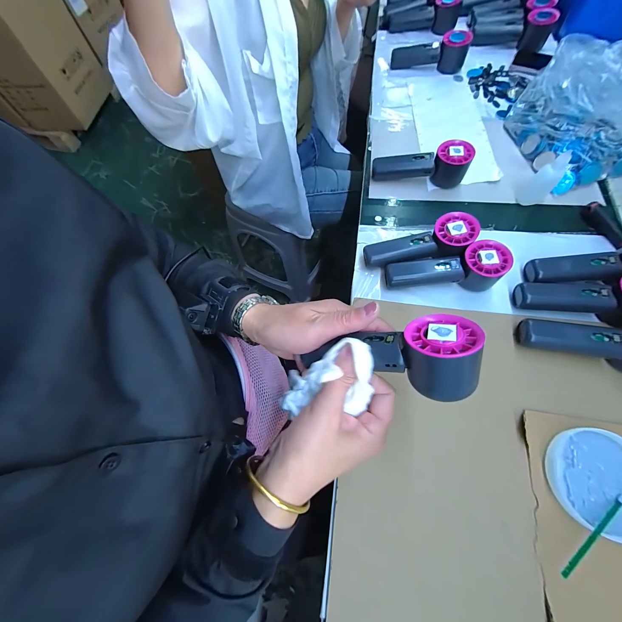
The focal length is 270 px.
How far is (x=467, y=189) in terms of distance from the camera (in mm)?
473

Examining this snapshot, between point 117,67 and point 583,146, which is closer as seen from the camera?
point 117,67

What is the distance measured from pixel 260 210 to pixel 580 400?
0.70 metres

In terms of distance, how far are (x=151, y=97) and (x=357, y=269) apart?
37.6 centimetres

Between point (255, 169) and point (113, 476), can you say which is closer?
point (113, 476)

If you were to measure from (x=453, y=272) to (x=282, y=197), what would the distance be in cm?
45.6

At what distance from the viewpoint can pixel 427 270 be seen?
380 mm

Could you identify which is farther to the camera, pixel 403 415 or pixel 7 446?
pixel 403 415

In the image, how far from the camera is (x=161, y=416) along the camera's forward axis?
0.665ft

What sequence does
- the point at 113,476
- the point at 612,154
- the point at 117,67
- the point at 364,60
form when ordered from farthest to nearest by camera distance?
1. the point at 364,60
2. the point at 612,154
3. the point at 117,67
4. the point at 113,476

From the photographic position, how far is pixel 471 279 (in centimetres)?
37.9

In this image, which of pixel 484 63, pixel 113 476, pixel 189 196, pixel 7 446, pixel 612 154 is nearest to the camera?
pixel 7 446

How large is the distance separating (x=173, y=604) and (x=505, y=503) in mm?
439

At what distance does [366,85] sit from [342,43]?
0.71 m

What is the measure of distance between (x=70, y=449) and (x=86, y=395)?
29 mm

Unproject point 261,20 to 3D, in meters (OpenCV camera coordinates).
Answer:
(-0.080, -0.475, 0.443)

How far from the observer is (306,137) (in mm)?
653

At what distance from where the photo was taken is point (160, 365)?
205 mm

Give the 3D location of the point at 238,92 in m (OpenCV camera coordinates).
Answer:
(-0.131, -0.396, 0.491)

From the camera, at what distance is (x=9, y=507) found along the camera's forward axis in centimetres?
12.7

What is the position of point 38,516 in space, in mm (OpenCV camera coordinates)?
(-137, 104, 136)

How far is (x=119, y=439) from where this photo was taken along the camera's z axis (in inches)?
7.04

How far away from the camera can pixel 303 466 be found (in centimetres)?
20.1
